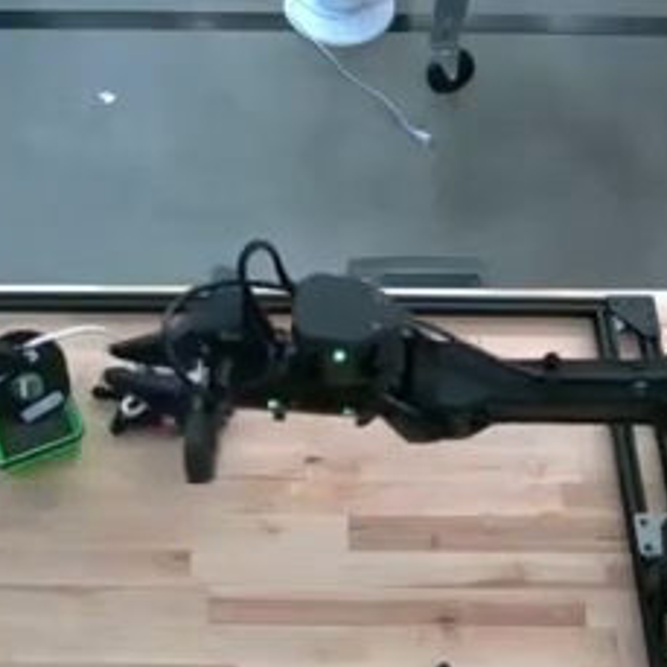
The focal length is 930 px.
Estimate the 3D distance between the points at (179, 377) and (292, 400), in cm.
8.9
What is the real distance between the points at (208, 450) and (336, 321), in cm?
13.1
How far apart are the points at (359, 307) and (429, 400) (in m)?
0.099
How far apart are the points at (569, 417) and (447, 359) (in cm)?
10.1
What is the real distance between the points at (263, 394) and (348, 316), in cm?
10.8
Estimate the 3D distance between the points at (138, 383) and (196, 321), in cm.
6.8
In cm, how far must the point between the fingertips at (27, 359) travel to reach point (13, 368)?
1.4
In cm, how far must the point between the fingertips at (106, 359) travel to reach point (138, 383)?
4.0
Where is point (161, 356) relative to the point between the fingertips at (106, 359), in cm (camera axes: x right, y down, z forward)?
4.3, -0.4, 1.3
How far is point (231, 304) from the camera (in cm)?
67.1
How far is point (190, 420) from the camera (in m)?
0.682
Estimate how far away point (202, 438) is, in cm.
67.4
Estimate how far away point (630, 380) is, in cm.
67.4
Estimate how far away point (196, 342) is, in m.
0.750
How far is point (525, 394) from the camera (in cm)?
68.8
